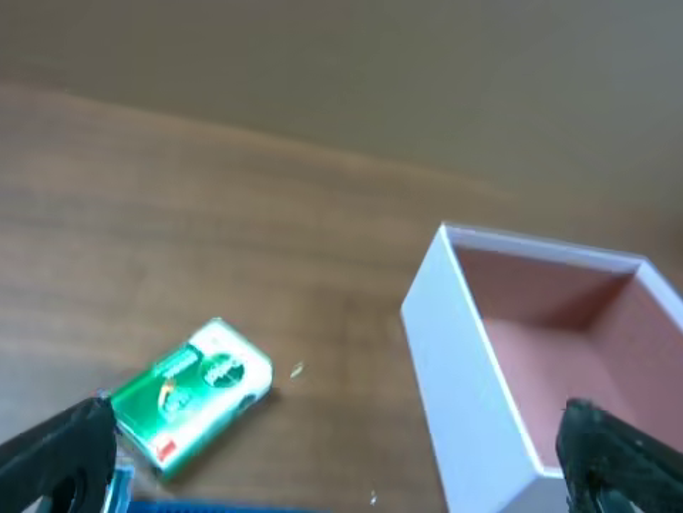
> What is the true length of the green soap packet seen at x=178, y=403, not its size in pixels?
~90 millimeters
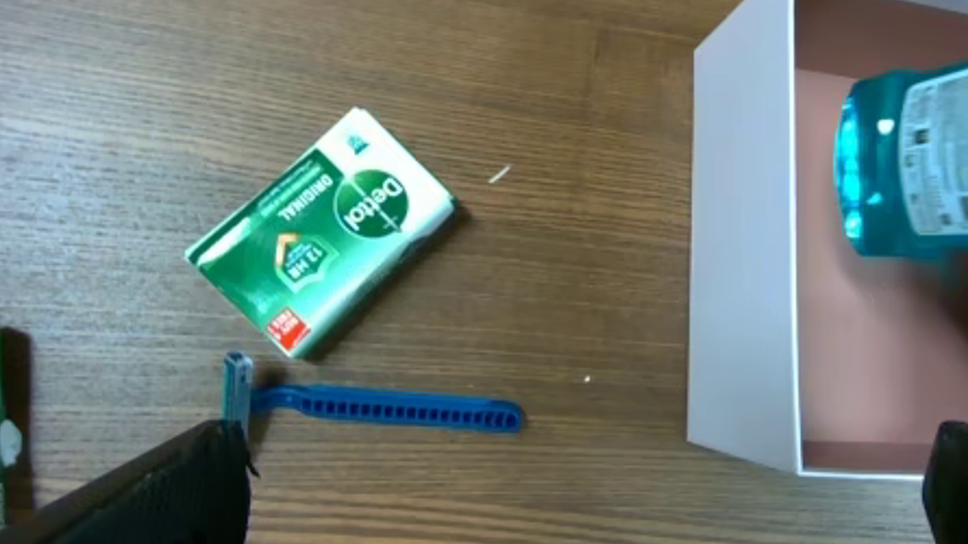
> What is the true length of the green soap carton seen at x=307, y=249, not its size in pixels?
~85 millimeters
